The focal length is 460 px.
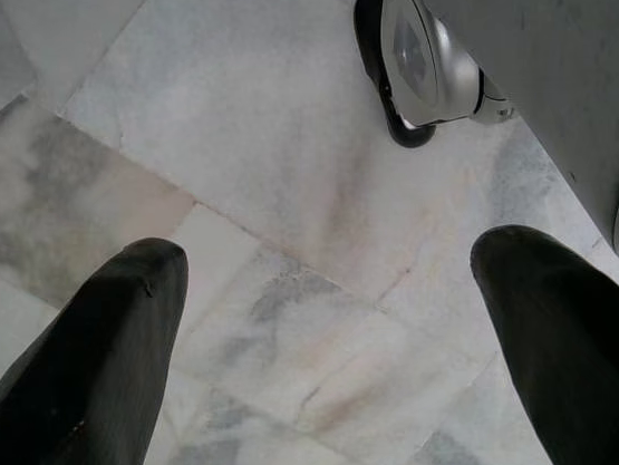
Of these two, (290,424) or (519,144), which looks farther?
(290,424)

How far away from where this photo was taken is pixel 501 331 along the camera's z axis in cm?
9.4

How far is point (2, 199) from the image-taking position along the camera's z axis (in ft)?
2.20

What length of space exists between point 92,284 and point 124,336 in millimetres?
14

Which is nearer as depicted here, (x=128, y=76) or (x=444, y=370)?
(x=128, y=76)

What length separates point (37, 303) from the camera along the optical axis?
734mm

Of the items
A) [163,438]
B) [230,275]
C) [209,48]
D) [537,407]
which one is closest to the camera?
[537,407]

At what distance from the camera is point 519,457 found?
0.73 metres

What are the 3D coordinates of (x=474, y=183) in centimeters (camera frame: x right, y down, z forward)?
(21.5, -6.4, 58.9)

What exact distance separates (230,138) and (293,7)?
0.592 feet

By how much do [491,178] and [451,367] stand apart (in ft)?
0.95

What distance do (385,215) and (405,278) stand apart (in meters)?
0.10

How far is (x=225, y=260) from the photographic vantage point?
661 mm

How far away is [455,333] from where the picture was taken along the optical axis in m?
0.66

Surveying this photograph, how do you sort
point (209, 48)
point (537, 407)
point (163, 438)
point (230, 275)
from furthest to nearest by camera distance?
point (163, 438)
point (230, 275)
point (209, 48)
point (537, 407)

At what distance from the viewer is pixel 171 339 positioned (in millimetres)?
94

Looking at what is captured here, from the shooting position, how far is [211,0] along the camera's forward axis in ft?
1.77

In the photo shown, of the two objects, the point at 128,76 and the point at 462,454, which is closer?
the point at 128,76

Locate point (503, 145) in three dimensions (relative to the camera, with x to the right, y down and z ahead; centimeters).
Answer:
(24.4, -11.0, 56.9)

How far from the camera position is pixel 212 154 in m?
0.61

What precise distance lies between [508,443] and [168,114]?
0.71 m

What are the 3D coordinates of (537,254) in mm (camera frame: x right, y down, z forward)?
(43, 4, 86)

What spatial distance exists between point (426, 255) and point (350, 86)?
0.821 feet
